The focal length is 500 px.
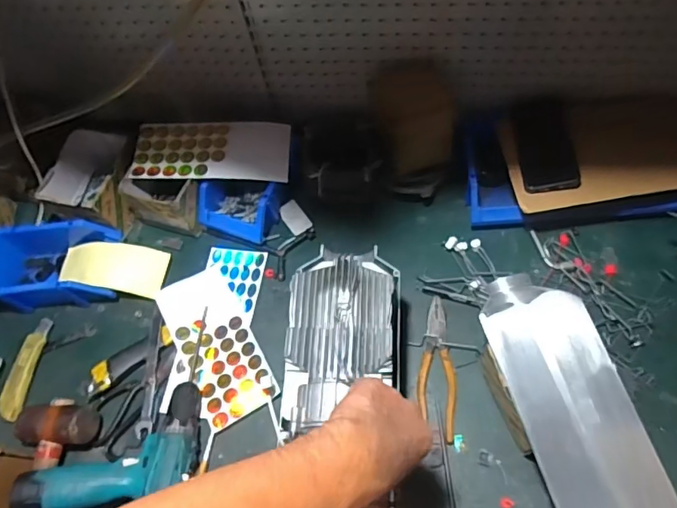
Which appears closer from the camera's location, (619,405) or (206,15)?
(619,405)

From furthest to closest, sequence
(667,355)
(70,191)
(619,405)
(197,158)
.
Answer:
1. (70,191)
2. (197,158)
3. (667,355)
4. (619,405)

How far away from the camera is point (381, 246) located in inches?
31.80

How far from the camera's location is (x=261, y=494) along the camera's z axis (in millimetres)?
300

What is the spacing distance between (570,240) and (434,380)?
1.020 feet

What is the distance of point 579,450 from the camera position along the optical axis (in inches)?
20.42

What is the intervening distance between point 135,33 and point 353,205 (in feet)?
1.381

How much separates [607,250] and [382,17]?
0.491 meters

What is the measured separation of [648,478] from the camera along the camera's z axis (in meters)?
0.519

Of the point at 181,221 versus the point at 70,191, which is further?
the point at 70,191

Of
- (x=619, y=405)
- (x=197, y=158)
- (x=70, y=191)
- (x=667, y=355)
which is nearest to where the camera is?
(x=619, y=405)

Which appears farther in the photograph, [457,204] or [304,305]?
[457,204]

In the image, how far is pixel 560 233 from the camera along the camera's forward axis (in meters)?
0.769

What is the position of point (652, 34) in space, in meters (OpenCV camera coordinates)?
(0.454, -0.318, 0.697)

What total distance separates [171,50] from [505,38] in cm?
51.8

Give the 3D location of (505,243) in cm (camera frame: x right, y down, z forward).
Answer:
(27.3, -1.7, 80.2)

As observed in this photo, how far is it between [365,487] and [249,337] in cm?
44.0

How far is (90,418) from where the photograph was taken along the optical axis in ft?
2.308

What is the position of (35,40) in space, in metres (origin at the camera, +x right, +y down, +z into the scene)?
(-0.457, -0.323, 0.796)

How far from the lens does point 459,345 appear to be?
0.714m

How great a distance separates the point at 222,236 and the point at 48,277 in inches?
11.16

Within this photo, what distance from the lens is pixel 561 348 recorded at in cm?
57.2

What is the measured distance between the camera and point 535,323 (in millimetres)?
578
